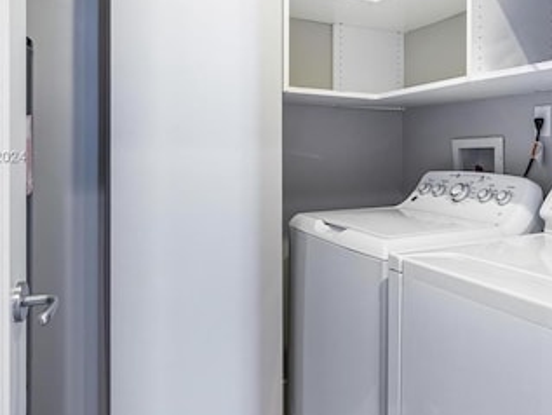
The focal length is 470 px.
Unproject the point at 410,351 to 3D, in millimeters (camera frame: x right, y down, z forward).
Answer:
(331, 342, 1139)

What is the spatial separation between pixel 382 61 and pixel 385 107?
0.77ft

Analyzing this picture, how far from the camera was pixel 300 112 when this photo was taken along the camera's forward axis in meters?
2.20

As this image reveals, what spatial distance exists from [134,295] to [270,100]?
804mm

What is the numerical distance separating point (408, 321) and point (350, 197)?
123cm

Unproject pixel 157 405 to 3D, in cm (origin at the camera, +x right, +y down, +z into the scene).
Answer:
(-37, 64, 175)

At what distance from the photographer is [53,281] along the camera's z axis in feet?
6.31

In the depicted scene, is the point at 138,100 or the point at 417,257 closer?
the point at 417,257

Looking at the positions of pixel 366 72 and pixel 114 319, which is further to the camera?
pixel 366 72

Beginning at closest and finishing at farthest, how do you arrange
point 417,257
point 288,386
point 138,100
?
point 417,257
point 138,100
point 288,386

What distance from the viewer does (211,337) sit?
5.85ft

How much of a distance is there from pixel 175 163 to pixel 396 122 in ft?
4.00

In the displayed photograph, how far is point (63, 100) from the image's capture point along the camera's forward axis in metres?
1.87

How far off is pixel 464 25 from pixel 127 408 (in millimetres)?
1924

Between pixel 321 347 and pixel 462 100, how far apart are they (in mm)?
1154

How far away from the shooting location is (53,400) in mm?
1990

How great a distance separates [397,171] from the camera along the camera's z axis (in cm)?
241

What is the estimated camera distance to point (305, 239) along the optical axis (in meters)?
1.71

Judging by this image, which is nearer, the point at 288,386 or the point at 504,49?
the point at 504,49

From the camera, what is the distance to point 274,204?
180 cm

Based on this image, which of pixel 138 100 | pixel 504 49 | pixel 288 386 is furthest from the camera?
pixel 288 386

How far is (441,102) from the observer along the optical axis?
1.99 metres

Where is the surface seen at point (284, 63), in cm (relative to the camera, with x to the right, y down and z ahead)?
(4, -55, 176)
